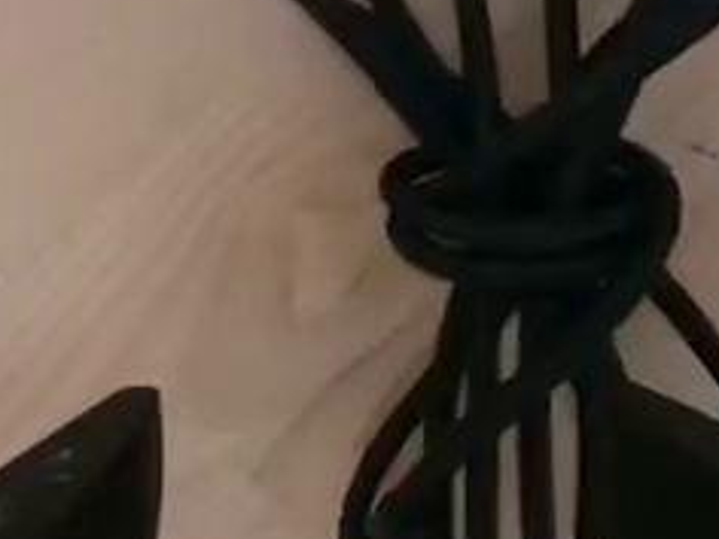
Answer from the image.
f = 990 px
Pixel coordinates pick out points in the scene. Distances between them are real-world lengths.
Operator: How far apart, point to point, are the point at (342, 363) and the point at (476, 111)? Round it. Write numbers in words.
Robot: Five centimetres.
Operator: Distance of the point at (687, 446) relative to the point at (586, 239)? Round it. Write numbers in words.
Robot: Five centimetres.
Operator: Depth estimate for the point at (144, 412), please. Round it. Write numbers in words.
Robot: Nine centimetres.
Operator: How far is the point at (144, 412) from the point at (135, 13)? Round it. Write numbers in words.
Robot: Eight centimetres.
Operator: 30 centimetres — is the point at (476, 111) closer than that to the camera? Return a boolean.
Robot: True
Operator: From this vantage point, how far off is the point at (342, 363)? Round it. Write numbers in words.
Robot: Sixteen centimetres.
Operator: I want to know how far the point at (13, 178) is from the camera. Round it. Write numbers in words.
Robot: Fifteen centimetres.
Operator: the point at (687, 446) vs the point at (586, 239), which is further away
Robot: The point at (586, 239).
